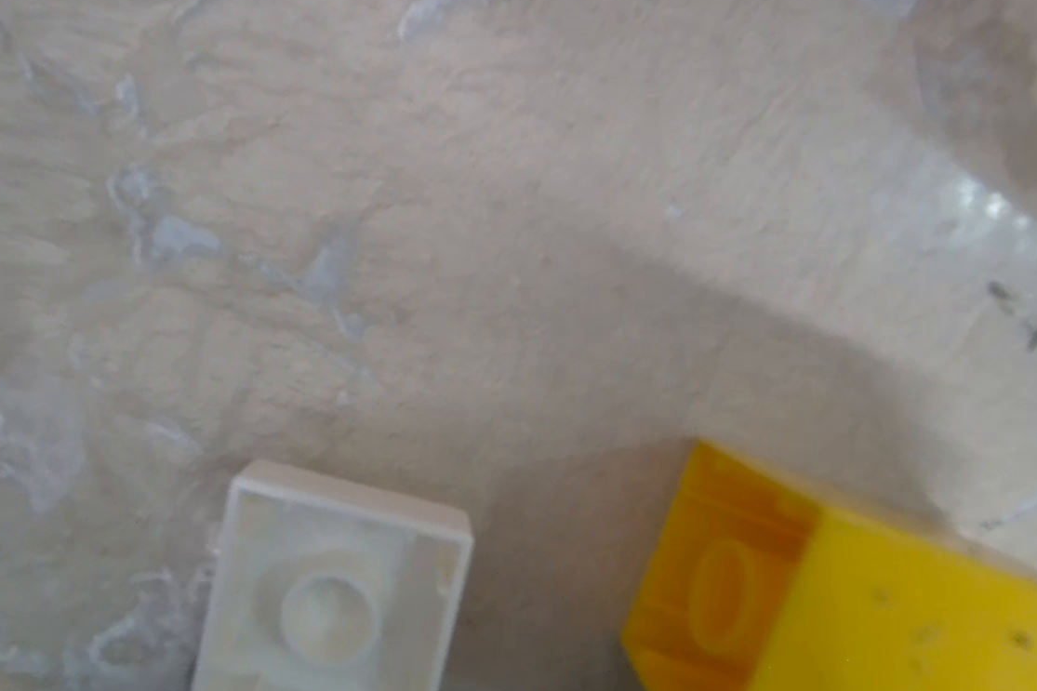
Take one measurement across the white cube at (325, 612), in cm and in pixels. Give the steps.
Actual size ≈ 3.2 cm
Edges: (213, 586), (448, 642)
Size in the image = √((448 - 213)² + (642 - 586)²) = 242 px
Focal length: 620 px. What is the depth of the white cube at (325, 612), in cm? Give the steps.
Depth = focal length × actual size / size in the image = 620 × 3.2 / 242 = 8.2 cm
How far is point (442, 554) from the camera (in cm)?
8.2
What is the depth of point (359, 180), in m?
0.088
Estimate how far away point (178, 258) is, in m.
0.090
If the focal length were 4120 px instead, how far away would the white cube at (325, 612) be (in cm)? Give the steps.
Depth = focal length × actual size / size in the image = 4120 × 3.2 / 242 = 54.5 cm
